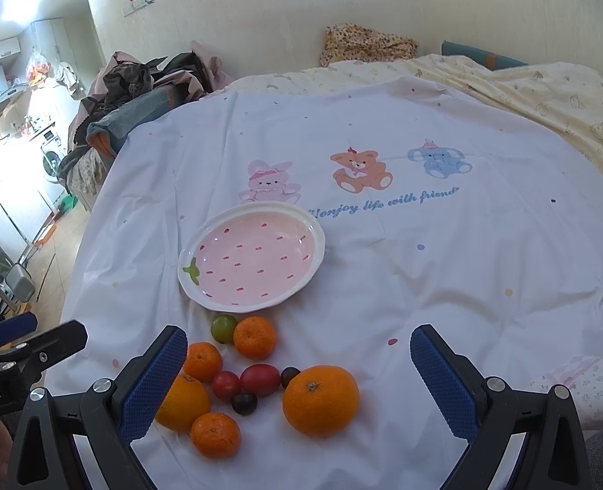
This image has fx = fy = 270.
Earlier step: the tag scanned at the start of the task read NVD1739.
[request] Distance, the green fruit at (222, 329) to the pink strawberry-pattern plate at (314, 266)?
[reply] 5.0 in.
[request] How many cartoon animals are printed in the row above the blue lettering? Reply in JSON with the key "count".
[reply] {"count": 3}
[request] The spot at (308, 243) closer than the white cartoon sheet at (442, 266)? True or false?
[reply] False.
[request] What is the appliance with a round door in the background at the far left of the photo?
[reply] It looks like a white front-loading washing machine.
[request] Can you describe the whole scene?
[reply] A two-fingered gripper with blue inner pads reaches over a white sheet printed with cartoon animals. Several orange, red, green and dark round fruits lie near an empty pink dish with a white rim. Behind them are a pile of clothes, a cream patterned cloth and a room with appliances on the left.
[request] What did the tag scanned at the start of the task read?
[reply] The tag read NVD1739.
